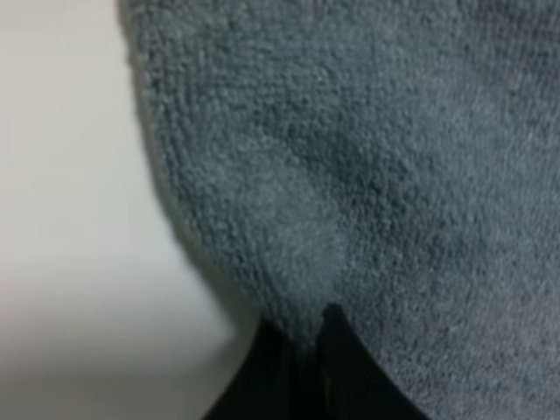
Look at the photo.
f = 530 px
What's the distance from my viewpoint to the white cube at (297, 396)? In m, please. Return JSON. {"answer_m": null}
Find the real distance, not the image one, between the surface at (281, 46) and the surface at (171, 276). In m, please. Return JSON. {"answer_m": 0.052}
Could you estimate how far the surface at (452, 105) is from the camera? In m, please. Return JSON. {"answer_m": 0.117}
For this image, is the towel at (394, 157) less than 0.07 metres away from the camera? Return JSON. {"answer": false}
